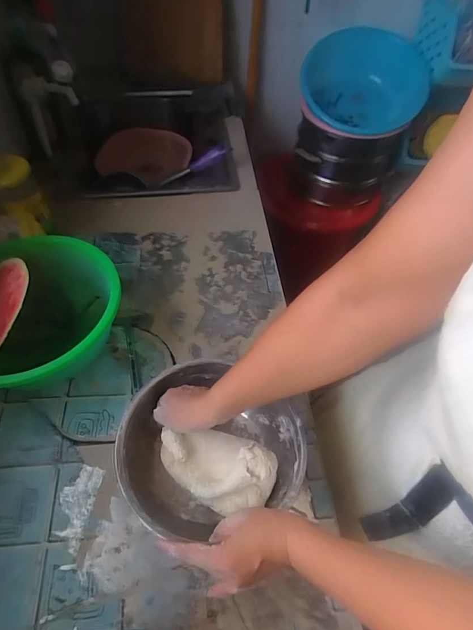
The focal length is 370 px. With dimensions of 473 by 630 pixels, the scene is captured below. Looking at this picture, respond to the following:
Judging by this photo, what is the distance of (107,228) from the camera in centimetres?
89.8

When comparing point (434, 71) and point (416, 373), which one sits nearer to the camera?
point (416, 373)

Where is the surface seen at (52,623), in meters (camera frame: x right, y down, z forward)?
(-0.215, 0.361, 0.412)

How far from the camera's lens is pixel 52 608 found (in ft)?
1.380

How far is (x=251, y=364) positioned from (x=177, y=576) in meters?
0.289

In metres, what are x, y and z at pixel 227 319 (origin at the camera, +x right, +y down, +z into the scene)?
(-0.019, 0.008, 0.687)

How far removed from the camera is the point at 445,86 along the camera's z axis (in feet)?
3.917

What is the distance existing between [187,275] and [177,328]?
0.129 meters

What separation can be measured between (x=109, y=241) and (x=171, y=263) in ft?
0.495

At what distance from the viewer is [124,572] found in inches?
17.56

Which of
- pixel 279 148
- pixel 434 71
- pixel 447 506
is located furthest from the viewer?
pixel 279 148

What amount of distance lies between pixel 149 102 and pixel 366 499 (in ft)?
4.041

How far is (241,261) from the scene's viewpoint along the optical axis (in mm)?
774

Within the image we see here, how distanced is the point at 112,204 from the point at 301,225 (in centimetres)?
72.7

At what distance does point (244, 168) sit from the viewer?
941 millimetres

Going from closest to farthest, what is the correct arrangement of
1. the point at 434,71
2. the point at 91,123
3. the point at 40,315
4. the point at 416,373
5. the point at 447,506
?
the point at 447,506
the point at 416,373
the point at 40,315
the point at 434,71
the point at 91,123

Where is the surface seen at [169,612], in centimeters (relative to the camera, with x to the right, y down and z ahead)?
(-8.0, 35.3, 42.6)

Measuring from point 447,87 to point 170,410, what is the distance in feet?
4.280

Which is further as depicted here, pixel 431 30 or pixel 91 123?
pixel 91 123

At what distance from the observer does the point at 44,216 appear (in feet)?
2.446

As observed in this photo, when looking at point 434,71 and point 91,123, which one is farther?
point 91,123

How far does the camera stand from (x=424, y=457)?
1.317ft

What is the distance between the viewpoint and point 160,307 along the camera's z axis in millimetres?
692
